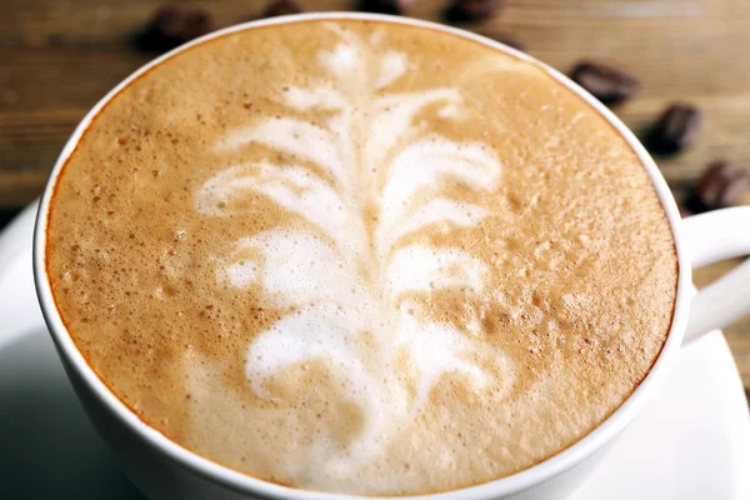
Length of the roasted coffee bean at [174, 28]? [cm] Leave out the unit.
1.3
